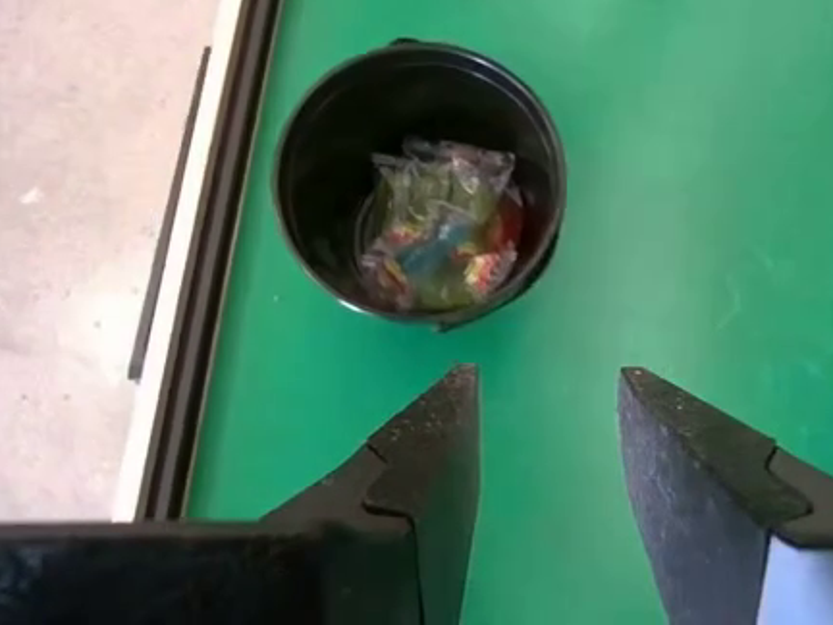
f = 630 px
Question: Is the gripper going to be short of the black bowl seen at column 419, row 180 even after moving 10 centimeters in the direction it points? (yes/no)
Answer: yes

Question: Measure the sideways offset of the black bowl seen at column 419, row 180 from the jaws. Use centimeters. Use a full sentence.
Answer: The TCP must translate sideways to align with the black bowl seen at column 419, row 180, by 5.9 centimeters left.

